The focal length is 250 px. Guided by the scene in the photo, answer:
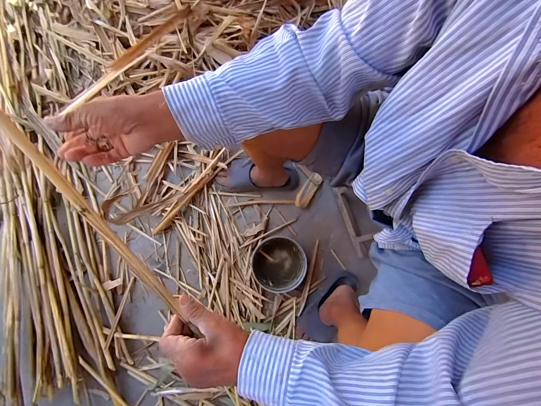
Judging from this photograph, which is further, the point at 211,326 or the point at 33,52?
the point at 33,52

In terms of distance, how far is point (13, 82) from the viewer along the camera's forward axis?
853 millimetres

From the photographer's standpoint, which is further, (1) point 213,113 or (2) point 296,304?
(2) point 296,304

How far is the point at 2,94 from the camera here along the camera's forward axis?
833 millimetres

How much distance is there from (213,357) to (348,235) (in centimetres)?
62.1

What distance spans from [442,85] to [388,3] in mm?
91

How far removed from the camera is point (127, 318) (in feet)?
2.532

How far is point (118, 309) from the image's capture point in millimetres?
746

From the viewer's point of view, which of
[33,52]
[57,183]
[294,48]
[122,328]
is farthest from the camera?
[33,52]

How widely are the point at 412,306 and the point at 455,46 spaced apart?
1.149 feet

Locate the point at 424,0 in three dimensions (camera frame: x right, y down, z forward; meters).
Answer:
(0.126, -0.165, 0.207)

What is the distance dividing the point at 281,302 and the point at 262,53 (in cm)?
68.2

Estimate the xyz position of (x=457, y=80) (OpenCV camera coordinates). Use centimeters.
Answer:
(15.8, -10.4, 21.4)

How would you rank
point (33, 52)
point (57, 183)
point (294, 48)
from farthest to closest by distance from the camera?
point (33, 52) > point (294, 48) > point (57, 183)

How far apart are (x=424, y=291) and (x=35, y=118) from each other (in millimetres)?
1170

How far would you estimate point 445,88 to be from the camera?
8.79 inches

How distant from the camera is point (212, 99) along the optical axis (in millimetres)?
318

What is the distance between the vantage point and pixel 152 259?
800 millimetres

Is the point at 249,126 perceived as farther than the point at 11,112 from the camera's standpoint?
No

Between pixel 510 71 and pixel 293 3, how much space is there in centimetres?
81.2

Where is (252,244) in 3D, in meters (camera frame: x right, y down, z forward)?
(-0.057, 0.133, 0.811)

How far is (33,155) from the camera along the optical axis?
264mm

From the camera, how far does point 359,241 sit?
79.6 centimetres
